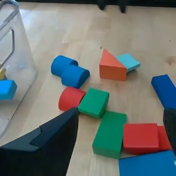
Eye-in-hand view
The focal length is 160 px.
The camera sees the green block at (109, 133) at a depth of 0.178 meters.
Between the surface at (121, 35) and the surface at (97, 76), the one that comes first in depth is the surface at (97, 76).
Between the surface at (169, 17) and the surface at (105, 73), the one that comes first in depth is the surface at (105, 73).
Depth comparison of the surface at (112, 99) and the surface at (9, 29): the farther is the surface at (112, 99).
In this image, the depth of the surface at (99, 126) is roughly 0.204 meters.
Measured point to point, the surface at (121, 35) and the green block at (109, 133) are 0.230 meters apart.
